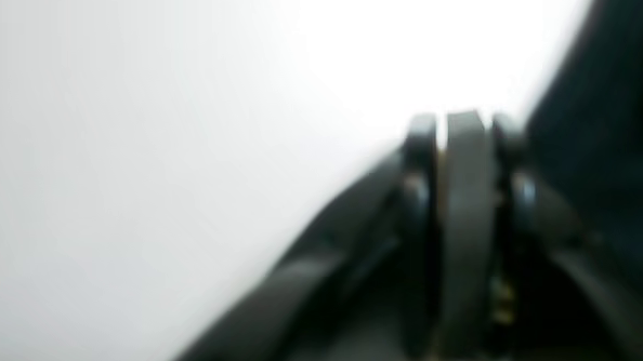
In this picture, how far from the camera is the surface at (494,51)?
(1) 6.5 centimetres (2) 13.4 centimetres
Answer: 2
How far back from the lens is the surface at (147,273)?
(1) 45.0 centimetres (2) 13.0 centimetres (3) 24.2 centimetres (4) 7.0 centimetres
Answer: 2
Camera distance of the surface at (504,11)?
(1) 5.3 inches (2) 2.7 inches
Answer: 1
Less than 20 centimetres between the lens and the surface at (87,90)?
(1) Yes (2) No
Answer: 1
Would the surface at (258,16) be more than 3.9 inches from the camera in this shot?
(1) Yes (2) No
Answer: 1
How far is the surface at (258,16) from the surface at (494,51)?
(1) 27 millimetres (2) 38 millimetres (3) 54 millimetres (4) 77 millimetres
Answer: 3
